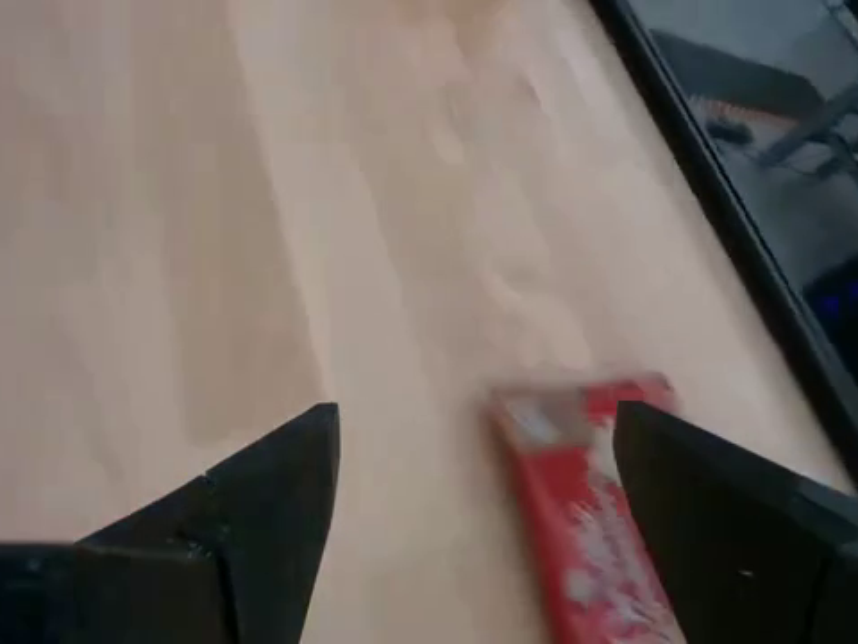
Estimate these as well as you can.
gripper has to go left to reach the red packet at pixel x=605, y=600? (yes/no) no
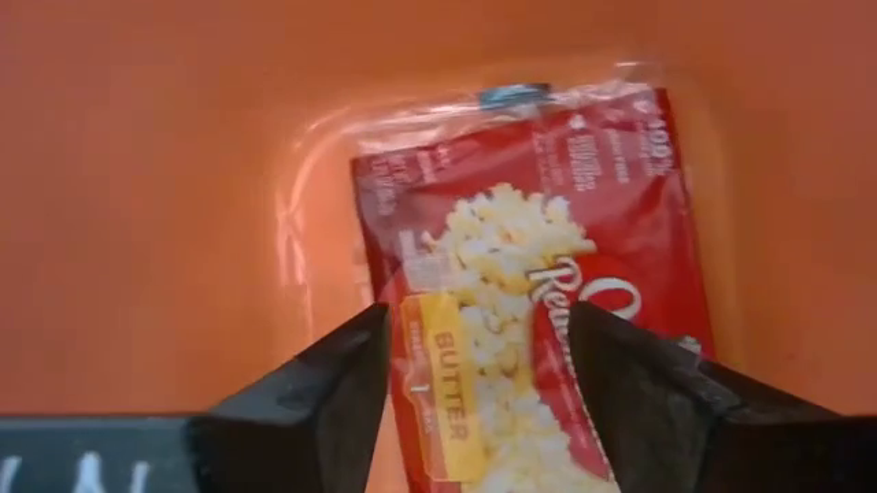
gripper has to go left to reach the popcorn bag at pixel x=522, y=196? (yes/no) no
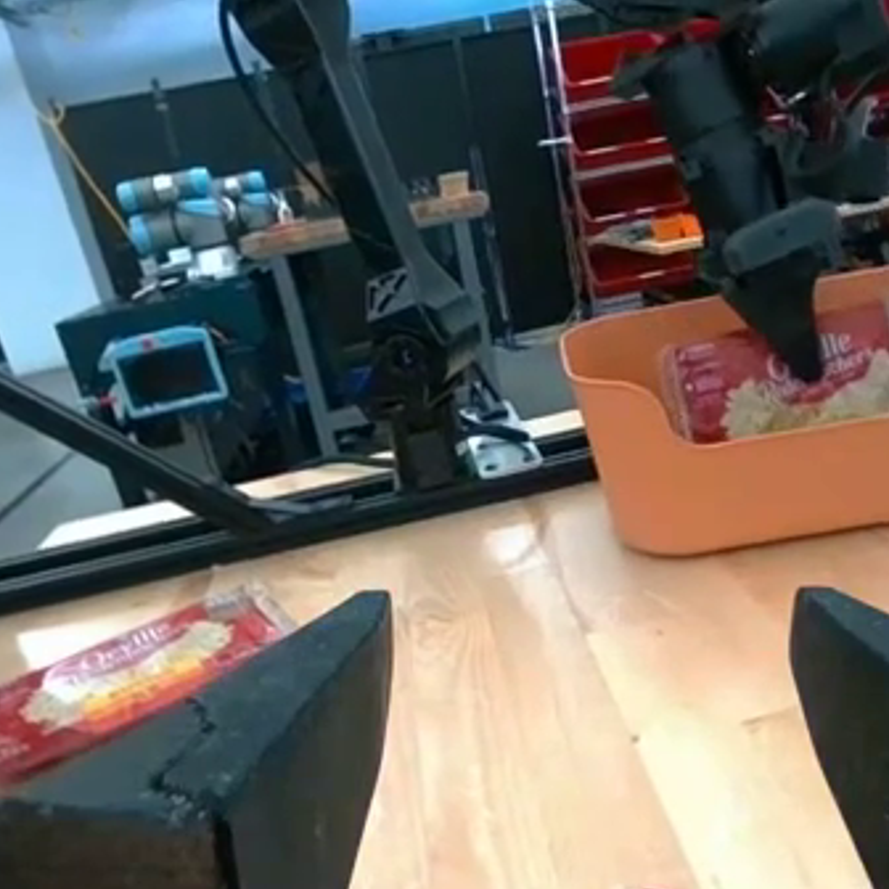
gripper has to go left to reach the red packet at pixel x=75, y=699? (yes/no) yes
